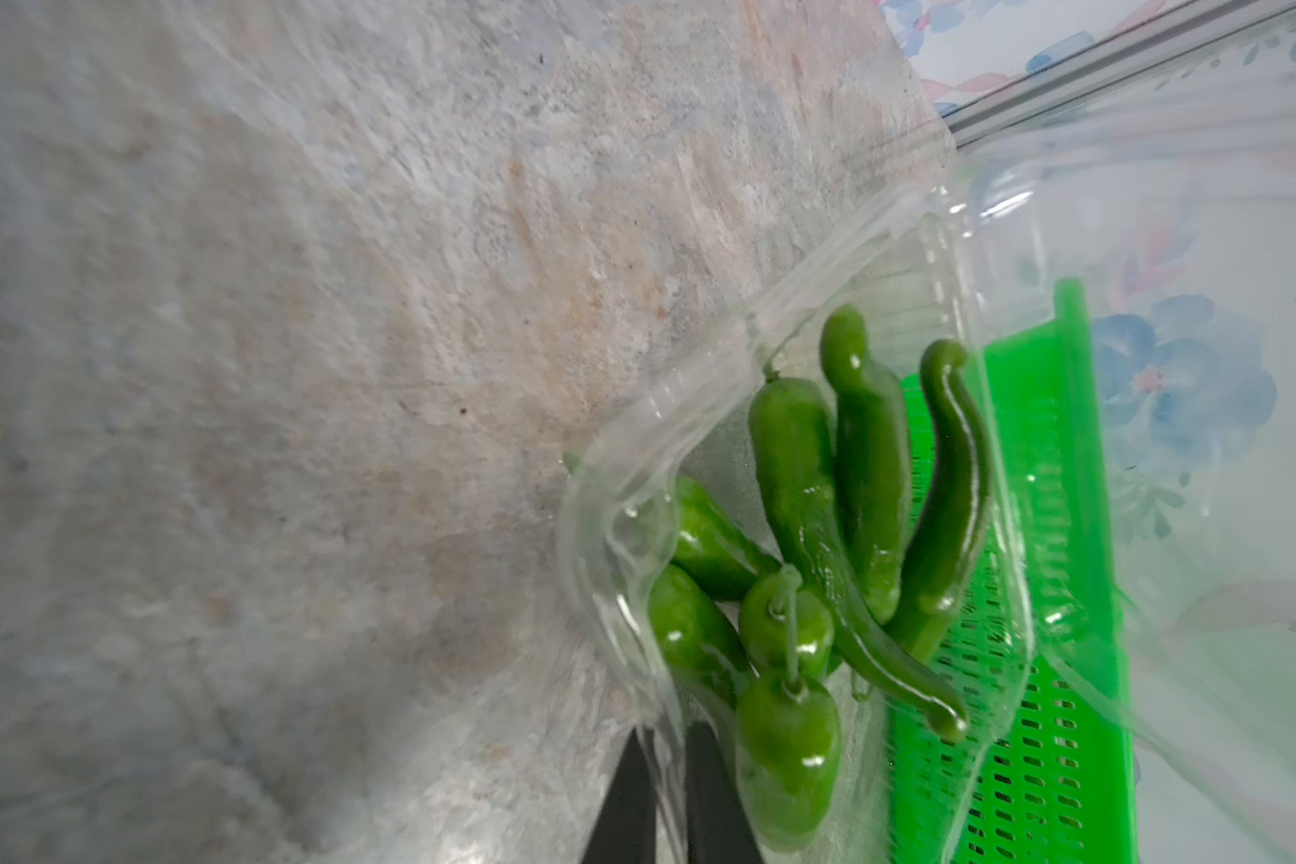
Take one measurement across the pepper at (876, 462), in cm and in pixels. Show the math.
True size: about 1.9 cm
Endpoints: (835, 467), (910, 458)
Apparent size = sqrt((910 - 835)^2 + (467 - 458)^2) = 76 px
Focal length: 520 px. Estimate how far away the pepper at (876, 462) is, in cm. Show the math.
Depth = focal length * true size / apparent size = 520 * 1.9 / 76 = 13.0 cm
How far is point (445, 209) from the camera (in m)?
0.111
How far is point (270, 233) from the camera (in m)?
0.087
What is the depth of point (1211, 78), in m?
0.450
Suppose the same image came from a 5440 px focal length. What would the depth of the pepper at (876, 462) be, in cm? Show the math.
Depth = focal length * true size / apparent size = 5440 * 1.9 / 76 = 136.0 cm
